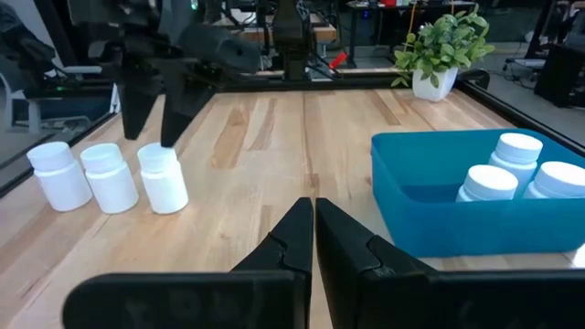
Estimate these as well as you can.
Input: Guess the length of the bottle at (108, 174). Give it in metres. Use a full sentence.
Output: Measured end to end, the bottle at (108, 174) is approximately 0.077 metres.
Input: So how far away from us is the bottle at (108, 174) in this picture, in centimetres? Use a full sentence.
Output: The bottle at (108, 174) appears at a camera distance of 30.7 centimetres.
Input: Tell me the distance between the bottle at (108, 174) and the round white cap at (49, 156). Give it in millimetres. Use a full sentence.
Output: The bottle at (108, 174) and the round white cap at (49, 156) are 62 millimetres apart.
